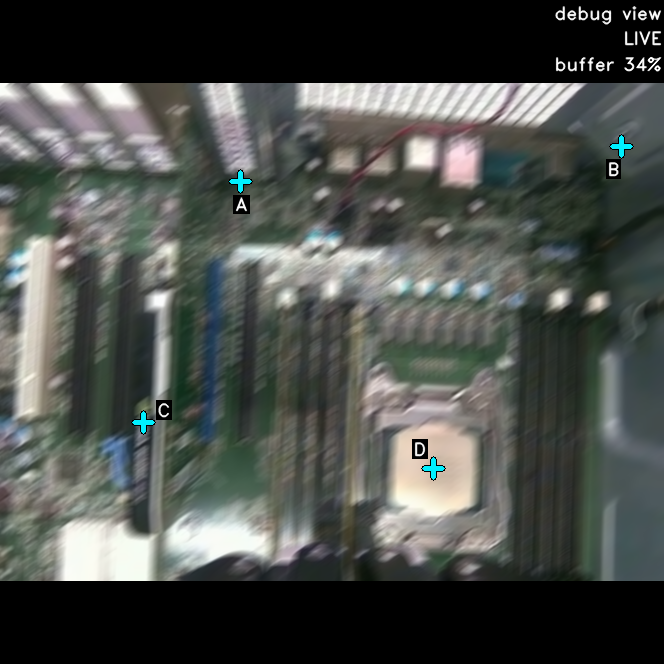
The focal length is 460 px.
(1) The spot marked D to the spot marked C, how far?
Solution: Roughly 0.142 metres.
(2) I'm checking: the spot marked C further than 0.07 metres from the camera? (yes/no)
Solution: Yes.
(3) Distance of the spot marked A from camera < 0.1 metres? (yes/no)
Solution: No.
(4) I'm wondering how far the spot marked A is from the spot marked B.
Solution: Roughly 0.172 metres.
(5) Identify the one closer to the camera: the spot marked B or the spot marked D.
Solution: The spot marked B.
